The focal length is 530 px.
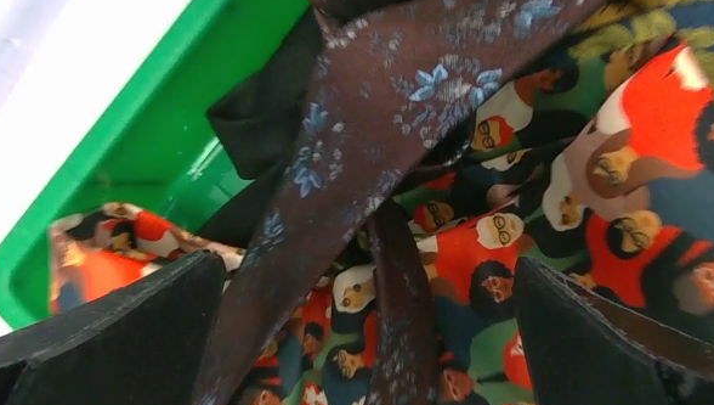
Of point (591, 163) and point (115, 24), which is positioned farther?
point (115, 24)

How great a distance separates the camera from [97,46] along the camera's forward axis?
25.4 cm

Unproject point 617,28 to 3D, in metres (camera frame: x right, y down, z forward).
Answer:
(0.076, -0.050, 0.149)

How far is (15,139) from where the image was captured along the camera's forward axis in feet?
0.879

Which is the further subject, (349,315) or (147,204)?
(147,204)

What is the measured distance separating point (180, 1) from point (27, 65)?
0.287 ft

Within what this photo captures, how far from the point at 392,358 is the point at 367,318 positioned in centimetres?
2.5

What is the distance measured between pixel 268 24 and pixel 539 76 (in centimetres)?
10.2

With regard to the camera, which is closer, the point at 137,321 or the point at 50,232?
the point at 137,321

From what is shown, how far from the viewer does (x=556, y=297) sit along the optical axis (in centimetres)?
11.0

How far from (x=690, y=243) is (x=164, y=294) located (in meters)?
0.123

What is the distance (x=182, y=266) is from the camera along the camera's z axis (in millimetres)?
129

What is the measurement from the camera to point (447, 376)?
16.3cm

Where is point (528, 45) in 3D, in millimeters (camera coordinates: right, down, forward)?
(48, -43, 144)

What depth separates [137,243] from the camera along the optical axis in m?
0.211

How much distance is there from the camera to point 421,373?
6.26 inches

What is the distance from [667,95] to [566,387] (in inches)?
3.03

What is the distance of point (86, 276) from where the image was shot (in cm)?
17.8

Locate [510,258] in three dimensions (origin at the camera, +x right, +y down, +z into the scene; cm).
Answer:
(4.7, 1.7, 15.8)

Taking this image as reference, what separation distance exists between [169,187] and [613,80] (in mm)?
186

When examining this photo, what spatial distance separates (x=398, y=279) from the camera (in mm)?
164

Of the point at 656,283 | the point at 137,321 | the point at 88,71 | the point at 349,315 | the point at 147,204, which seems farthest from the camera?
the point at 88,71

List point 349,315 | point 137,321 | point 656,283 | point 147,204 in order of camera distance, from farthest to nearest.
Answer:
point 147,204, point 349,315, point 656,283, point 137,321
